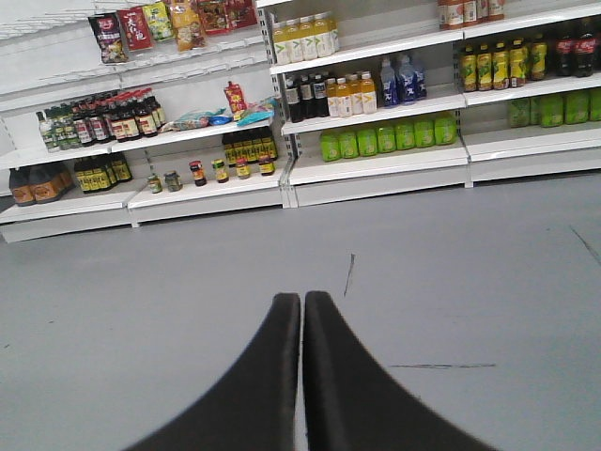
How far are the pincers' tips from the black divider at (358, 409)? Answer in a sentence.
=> The separation between the fingertips and the black divider at (358, 409) measures 5.3 cm.
